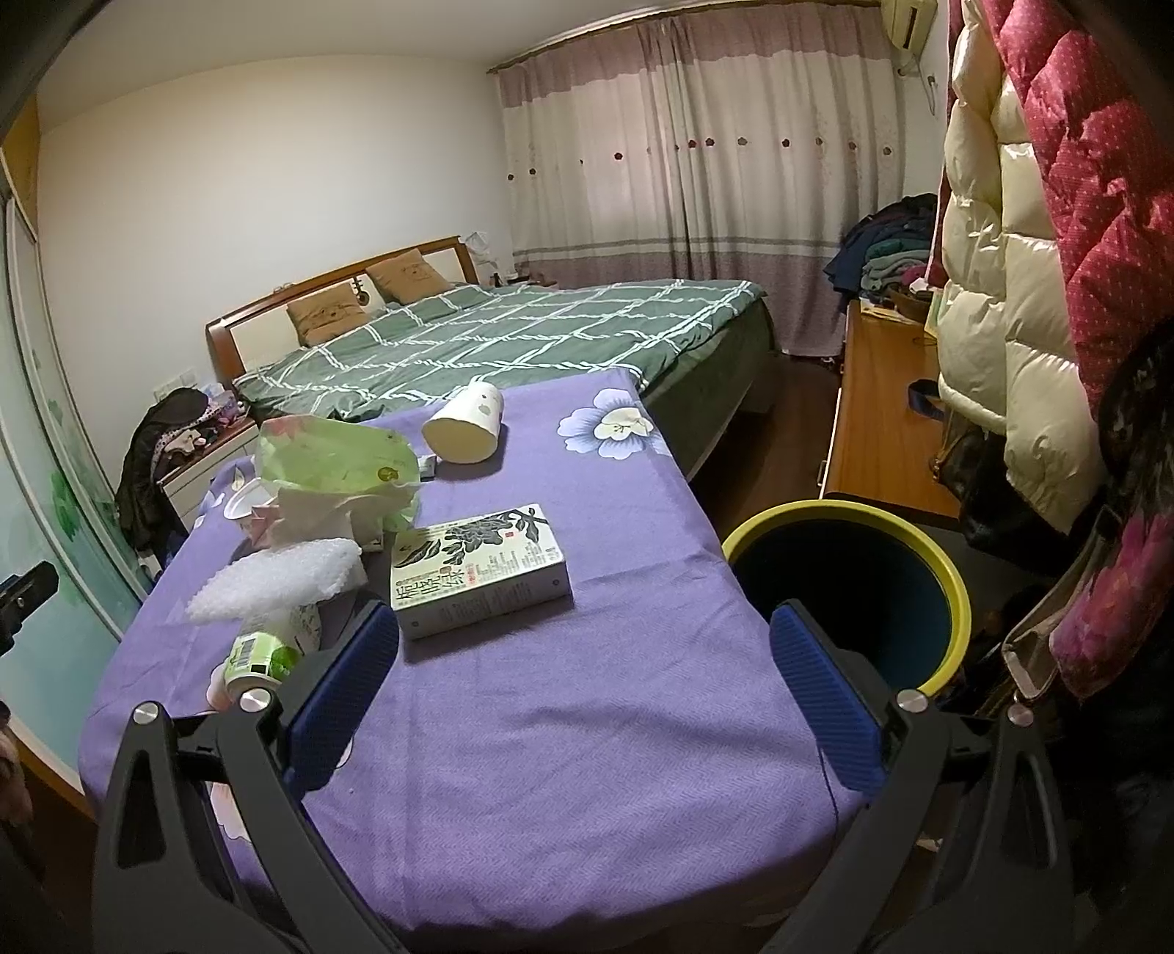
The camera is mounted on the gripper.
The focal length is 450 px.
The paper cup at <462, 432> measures 9.5 cm across.
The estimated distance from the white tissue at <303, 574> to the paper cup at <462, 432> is 25.3 cm.
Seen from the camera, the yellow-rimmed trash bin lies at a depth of 38.6 cm.
